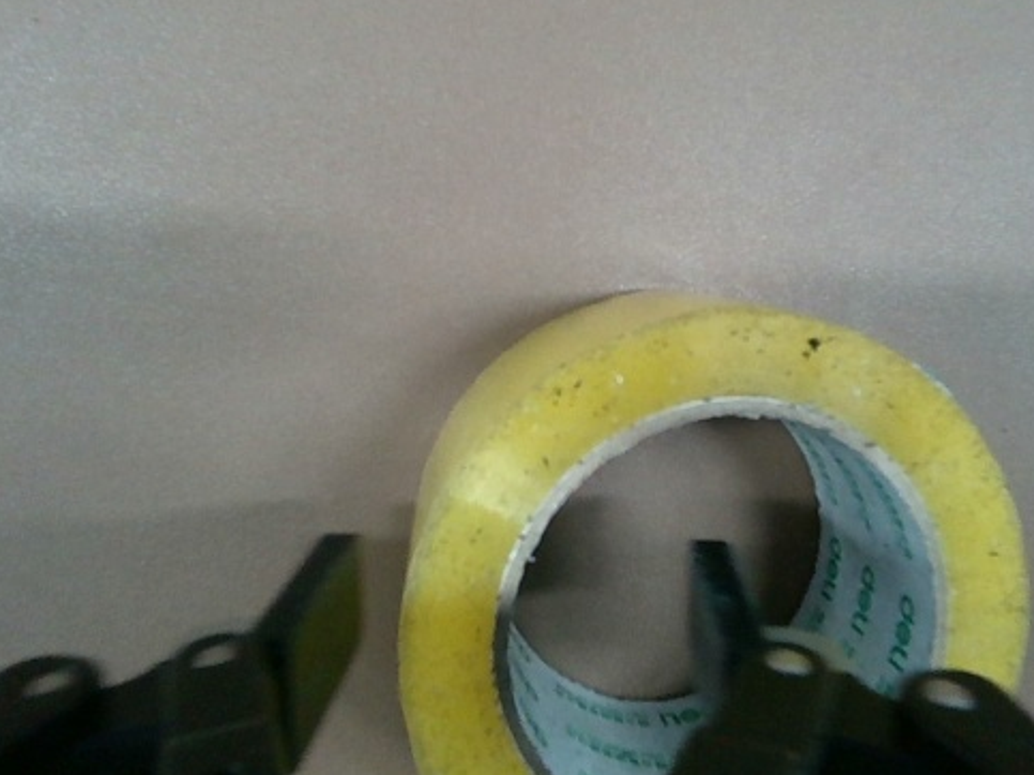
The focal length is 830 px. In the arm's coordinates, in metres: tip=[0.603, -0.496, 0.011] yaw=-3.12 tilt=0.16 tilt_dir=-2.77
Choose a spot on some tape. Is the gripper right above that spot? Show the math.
Tape: at (919, 583)
Going straight down, the gripper lands at: (518, 580)
Error right in the picture: about 0.067 m
Error up in the picture: about 0.010 m
Picture right, in the arm's axes = (cos(yaw), sin(yaw)) = (cos(-3.12), sin(-3.12)) = (-1.000, -0.022)
Picture up, in the arm's axes = (-sin(yaw), cos(yaw)) = (0.022, -1.000)
Move = error right * picture right + error up * picture up = 0.067 * (-1.000, -0.022) + 0.010 * (0.022, -1.000) = (-0.067, -0.011) m
Goal = tip + move = (0.603, -0.496) + (-0.067, -0.011) = (0.536, -0.507) m
Distance to move = sqrt((-0.067)^2 + (-0.011)^2) = 0.068 m
Lined up (within 0.02 m)? 0.068 >= 0.02, so no
